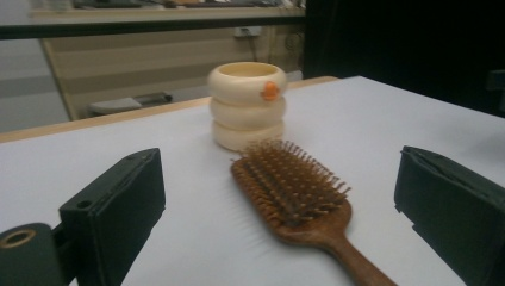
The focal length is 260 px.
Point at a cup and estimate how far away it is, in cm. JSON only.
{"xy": [248, 104], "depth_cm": 30.5}
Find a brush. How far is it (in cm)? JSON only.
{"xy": [294, 193], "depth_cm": 23.2}
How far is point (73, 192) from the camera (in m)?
0.27
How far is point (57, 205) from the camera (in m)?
0.25
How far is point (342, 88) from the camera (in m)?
0.58
